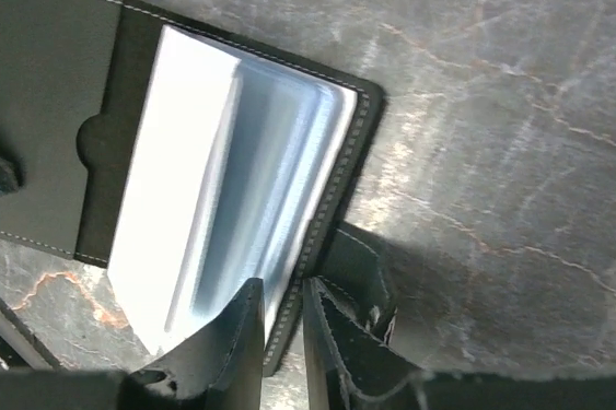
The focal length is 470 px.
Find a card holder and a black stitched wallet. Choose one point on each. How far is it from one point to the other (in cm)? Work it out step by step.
Card holder: at (49, 41), depth ≈ 16.2 cm
Black stitched wallet: at (185, 138), depth ≈ 15.0 cm
Gap in the image plane ≈ 6.2 cm
Depth gap = 16.2 - 15.0 = 1.2 cm
Total distance = sqrt(gap in the image plane^2 + depth gap^2) = sqrt(6.2^2 + 1.2^2) = 6.3 cm
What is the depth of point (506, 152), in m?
0.12
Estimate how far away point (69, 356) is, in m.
0.23
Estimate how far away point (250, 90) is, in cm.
14.3
